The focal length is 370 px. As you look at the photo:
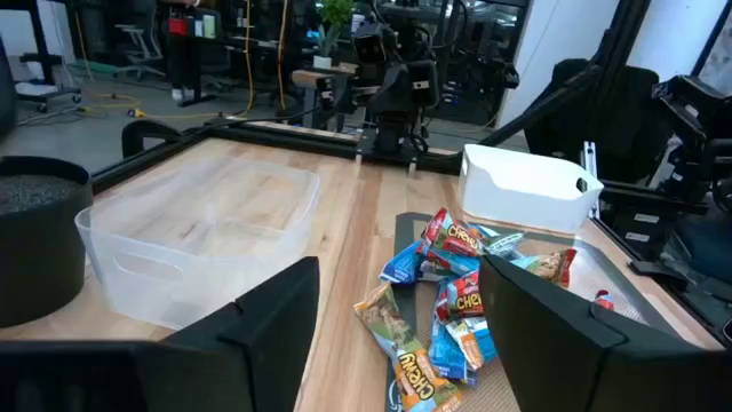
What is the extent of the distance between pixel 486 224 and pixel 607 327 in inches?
19.96

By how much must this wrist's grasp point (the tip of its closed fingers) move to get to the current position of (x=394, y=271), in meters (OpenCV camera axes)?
(0.015, 0.042, 0.260)

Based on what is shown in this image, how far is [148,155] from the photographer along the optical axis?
1.936 feet

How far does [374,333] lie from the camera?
30.1 cm

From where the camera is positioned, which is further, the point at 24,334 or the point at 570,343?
the point at 24,334

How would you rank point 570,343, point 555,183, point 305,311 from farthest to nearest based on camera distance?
point 555,183 → point 305,311 → point 570,343

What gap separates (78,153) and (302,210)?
3038mm

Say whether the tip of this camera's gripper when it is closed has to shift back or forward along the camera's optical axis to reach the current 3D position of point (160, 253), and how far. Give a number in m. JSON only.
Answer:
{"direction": "forward", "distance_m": 0.140}

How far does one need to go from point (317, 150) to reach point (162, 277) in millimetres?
517

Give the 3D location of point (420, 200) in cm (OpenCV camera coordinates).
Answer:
(8.3, -1.5, 60.1)

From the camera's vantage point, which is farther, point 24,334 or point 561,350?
point 24,334

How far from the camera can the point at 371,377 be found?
27.6 centimetres

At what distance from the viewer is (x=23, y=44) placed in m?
3.49

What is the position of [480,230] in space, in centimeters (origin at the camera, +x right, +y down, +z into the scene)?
(14.5, 2.6, 47.9)

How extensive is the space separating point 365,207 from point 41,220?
371 mm

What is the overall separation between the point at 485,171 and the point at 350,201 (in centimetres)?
20.3

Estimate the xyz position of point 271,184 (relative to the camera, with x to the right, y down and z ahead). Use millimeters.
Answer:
(-151, -40, 573)

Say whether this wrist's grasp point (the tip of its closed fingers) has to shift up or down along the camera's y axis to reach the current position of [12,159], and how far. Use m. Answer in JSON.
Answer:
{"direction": "up", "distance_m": 0.062}

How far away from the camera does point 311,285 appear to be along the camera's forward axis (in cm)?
9.3

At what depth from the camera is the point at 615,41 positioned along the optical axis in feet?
2.01

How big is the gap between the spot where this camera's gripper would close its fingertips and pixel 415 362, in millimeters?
176

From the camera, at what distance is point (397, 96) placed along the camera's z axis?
537 mm

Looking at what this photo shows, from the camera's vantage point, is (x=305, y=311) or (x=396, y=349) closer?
(x=305, y=311)

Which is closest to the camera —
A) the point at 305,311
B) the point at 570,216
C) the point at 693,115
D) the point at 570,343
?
the point at 570,343

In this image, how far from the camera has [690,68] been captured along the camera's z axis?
2451 millimetres

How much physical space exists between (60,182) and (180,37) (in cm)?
436.0

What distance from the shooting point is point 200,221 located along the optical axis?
0.45 meters
